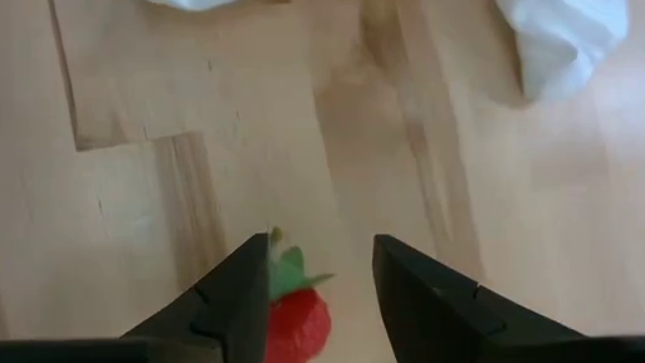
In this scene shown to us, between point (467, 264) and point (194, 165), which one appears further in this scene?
point (467, 264)

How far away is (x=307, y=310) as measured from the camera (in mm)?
147

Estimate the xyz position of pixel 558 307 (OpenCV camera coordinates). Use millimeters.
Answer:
(102, 54, 183)

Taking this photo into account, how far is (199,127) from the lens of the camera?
14.7 centimetres

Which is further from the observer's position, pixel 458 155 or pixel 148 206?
pixel 458 155

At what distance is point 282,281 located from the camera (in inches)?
5.93

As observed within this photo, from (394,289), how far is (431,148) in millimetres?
93

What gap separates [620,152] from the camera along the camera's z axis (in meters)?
0.198

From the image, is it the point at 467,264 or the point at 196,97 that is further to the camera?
the point at 467,264

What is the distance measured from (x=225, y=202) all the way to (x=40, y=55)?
3.22 inches

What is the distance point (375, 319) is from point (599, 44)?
14.5cm

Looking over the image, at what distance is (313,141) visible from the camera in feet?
0.522

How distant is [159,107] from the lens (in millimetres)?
144

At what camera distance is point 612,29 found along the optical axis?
176 mm

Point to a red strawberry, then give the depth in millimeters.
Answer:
(296,327), 142 millimeters

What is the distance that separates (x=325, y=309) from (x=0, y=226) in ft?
0.377

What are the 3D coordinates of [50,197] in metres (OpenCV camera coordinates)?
(-0.092, 0.006, 0.132)

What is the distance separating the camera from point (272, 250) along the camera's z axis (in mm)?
151
